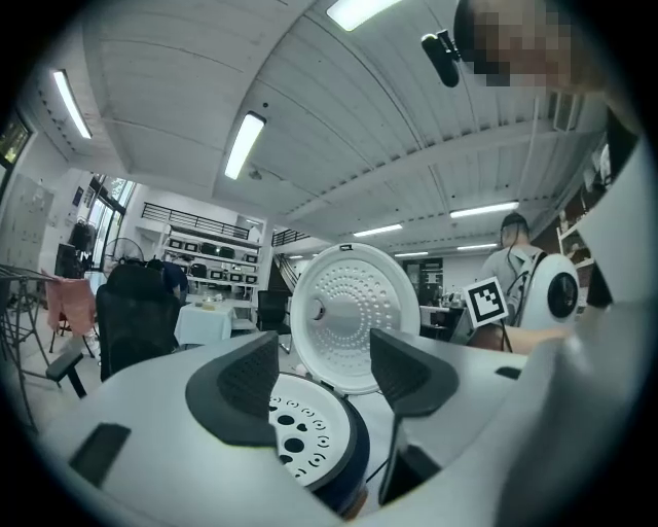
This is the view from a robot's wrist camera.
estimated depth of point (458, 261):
4.51 m.
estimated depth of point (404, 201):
2.74 m.
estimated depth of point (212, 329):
1.59 m.
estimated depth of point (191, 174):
2.06 m.
